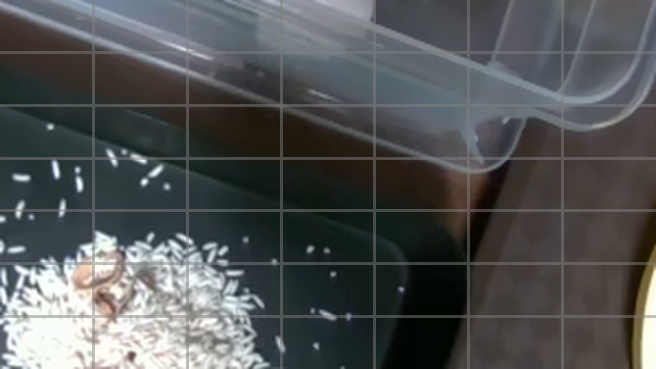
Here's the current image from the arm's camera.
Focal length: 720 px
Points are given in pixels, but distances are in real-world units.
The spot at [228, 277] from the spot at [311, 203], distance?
Approx. 4.2 cm.
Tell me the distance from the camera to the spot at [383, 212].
Approx. 26.2 cm.
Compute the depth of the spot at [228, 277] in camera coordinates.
Approx. 26.7 cm.
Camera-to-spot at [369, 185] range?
Approx. 28.0 cm.
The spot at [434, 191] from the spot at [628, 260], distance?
Approx. 8.9 cm.
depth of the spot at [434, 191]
Approx. 28.5 cm.
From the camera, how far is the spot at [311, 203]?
Approx. 27.3 cm.
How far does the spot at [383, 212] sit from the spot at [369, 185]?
Approx. 2.1 cm.
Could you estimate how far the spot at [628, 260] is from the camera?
Approx. 29.9 cm.
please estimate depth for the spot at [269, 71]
Approx. 27.4 cm.
